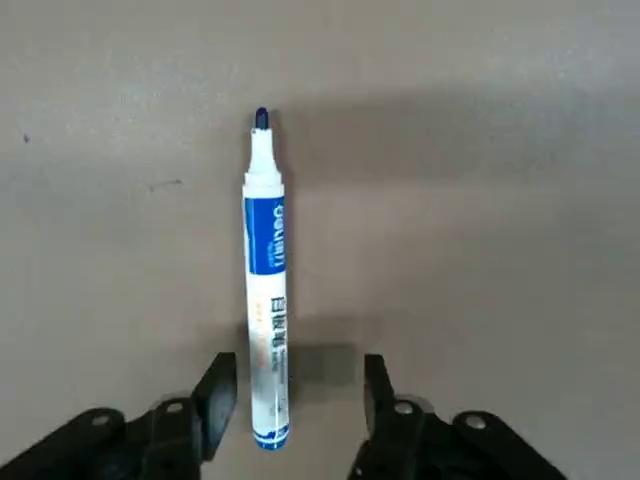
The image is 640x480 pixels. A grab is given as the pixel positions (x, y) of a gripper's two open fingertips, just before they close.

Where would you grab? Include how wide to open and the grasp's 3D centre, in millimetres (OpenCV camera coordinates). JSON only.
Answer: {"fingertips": [[223, 290], [314, 291]], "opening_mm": 36, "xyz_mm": [-21, 18, 152]}

